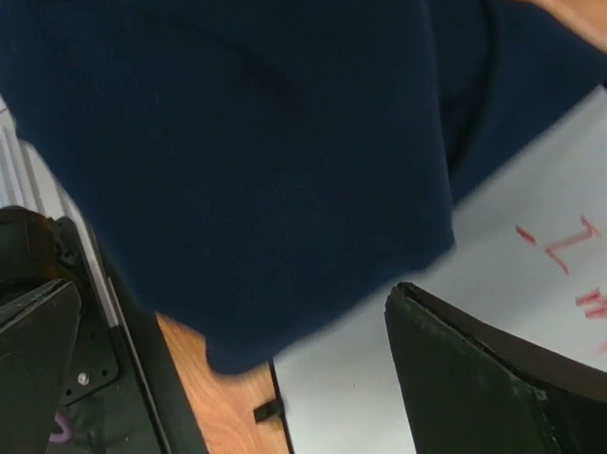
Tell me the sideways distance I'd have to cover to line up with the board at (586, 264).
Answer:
right: 0.185 m
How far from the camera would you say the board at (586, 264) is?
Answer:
approx. 0.276 m
